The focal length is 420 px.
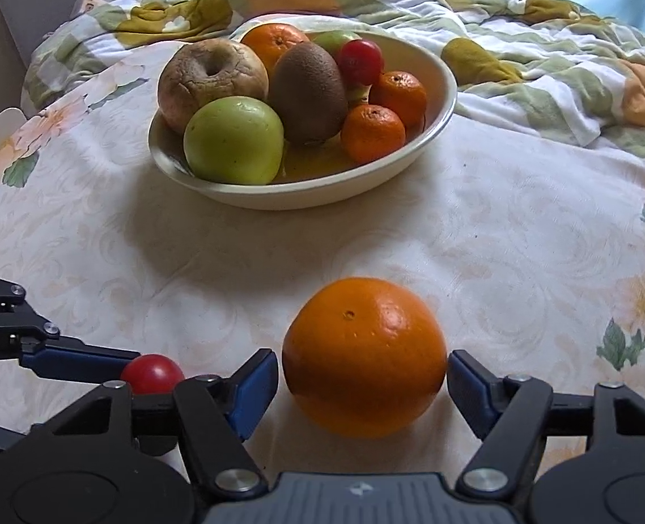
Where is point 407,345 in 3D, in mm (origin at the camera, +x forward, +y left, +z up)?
(118, -24, -24)

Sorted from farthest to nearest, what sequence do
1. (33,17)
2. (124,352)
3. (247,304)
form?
(33,17) → (247,304) → (124,352)

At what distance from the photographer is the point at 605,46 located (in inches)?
24.86

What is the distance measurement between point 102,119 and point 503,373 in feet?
1.27

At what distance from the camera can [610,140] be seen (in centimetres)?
51.5

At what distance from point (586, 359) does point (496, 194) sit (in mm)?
105

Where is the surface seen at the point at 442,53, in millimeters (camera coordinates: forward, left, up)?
(610, -190, 341)

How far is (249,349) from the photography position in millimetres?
183

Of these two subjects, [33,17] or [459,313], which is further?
[33,17]

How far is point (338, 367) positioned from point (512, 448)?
0.200 feet

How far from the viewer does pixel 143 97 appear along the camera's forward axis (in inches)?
14.08

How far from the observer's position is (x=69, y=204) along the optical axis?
0.27 meters

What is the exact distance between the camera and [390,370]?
0.12 metres

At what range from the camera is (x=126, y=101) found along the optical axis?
0.36m

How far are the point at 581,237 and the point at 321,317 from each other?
0.504 ft

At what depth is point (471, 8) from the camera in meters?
0.80

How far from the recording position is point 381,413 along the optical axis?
0.12 meters

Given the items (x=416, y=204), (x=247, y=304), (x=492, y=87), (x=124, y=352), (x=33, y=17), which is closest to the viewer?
(x=124, y=352)

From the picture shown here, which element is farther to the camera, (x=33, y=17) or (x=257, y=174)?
(x=33, y=17)

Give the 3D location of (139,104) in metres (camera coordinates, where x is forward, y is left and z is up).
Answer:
(0.348, 0.172, 0.144)

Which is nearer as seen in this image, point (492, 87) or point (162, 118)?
point (162, 118)

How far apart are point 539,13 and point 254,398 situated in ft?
3.45

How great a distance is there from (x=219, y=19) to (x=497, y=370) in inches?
41.37
